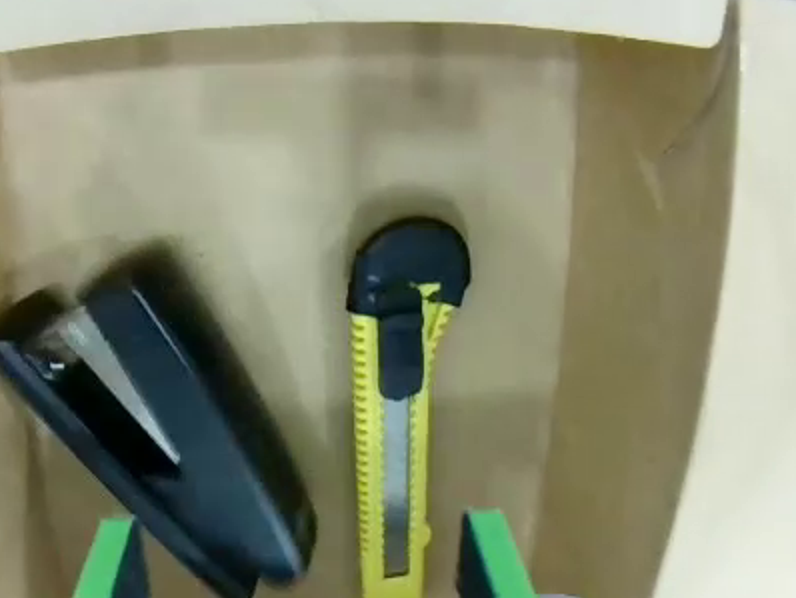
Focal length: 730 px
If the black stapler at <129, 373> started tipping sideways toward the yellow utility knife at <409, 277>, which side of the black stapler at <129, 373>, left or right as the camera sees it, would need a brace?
right
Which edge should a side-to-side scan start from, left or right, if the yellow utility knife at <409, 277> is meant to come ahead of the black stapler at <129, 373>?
right
